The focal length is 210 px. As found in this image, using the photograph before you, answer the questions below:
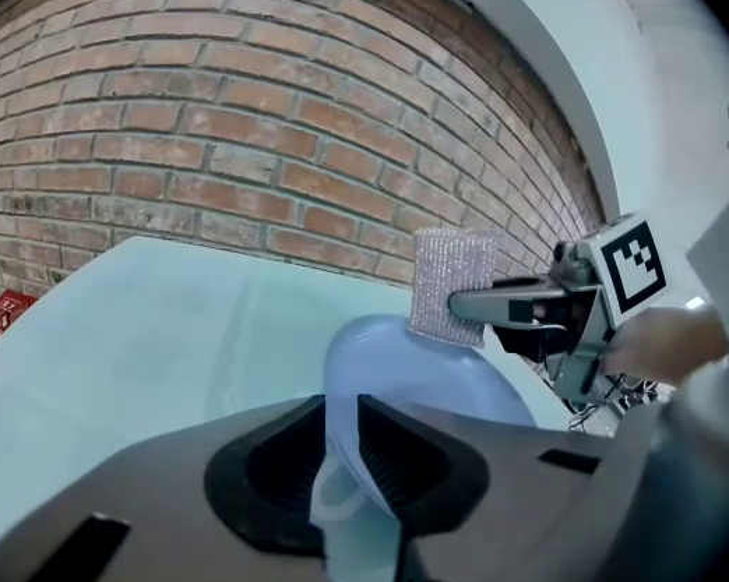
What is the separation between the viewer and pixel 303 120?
27.9 cm

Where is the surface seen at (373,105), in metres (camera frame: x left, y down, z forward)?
(-0.024, -0.324, 0.300)

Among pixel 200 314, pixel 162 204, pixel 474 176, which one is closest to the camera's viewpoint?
pixel 200 314

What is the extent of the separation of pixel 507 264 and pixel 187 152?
859 mm

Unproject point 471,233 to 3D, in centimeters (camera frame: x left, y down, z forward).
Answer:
(-10.6, -5.6, 19.7)

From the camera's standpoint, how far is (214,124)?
0.230 metres

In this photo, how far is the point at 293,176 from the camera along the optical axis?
319 millimetres

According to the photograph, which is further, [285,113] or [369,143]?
[369,143]

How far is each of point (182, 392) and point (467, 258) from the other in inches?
10.47

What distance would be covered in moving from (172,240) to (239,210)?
140 millimetres

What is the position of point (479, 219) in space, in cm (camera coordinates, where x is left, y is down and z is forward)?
(-29.9, -18.2, 50.3)

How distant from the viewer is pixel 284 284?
1.009 feet

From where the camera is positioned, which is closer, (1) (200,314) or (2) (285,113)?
(1) (200,314)

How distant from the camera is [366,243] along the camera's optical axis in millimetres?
430

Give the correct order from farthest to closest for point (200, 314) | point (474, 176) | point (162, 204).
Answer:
1. point (474, 176)
2. point (162, 204)
3. point (200, 314)

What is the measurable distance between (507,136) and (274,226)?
0.591m

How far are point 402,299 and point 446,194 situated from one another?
0.825 ft

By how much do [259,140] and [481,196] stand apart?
0.494 metres

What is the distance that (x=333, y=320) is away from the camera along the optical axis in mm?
275

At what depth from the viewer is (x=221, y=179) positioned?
0.275 metres

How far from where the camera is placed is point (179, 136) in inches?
8.39

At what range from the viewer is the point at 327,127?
297mm

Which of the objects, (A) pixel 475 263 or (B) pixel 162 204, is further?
(B) pixel 162 204
